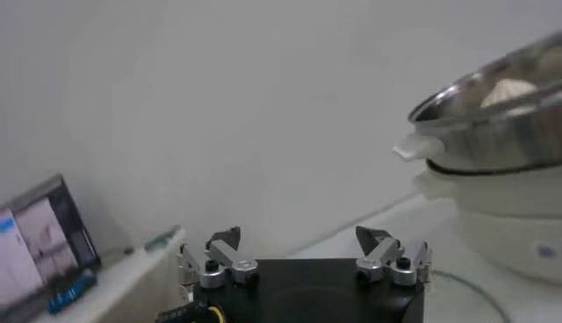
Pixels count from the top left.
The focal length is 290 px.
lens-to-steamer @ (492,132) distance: 28.2 cm.
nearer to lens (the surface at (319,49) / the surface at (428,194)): The surface at (428,194).
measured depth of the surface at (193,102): 70.4 cm.
